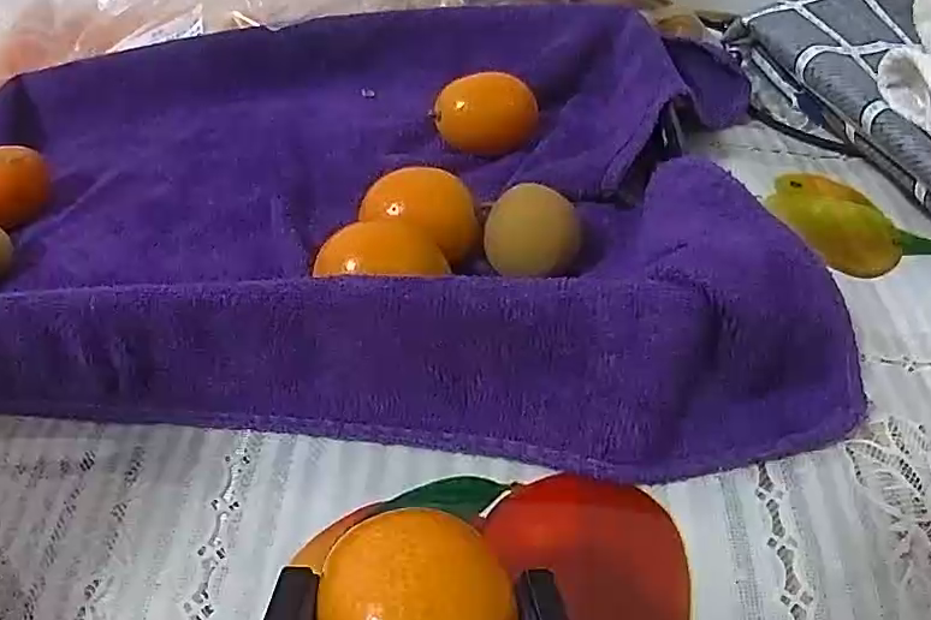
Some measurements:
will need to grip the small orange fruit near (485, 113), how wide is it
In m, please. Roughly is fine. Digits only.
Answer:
0.04
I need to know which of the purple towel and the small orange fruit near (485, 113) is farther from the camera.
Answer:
small orange fruit
